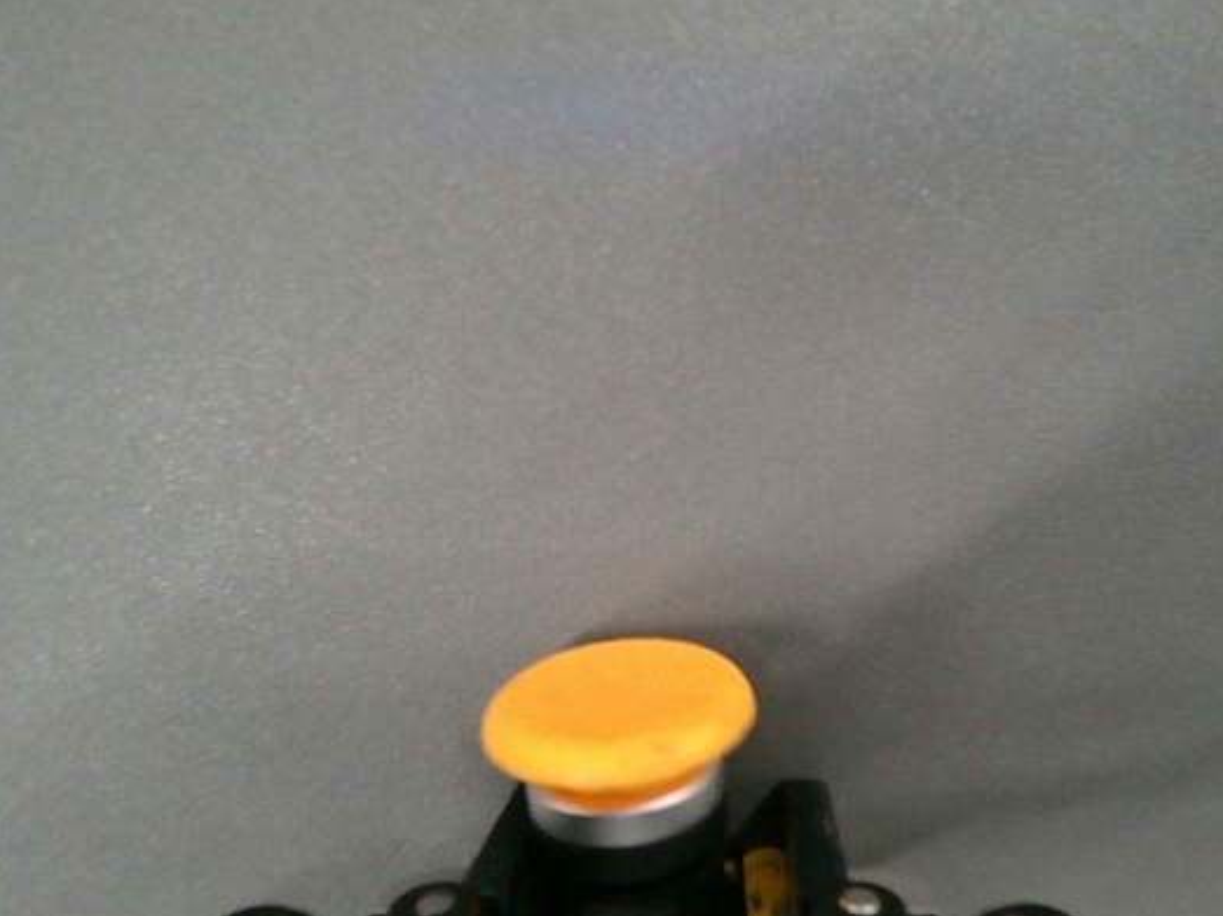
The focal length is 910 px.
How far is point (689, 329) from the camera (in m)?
0.141
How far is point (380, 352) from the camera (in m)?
0.141
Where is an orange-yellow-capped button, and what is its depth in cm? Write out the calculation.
Location: (607, 725)
Endpoints: (494, 763), (745, 679)
Size in the image = √((745 - 494)² + (763 - 679)²) = 265 px
Physical size ≈ 3.9 cm
Distance from the camera = focal length × physical size / size in the image = 910 × 3.9 / 265 = 13.4 cm
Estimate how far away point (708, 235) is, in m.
0.138
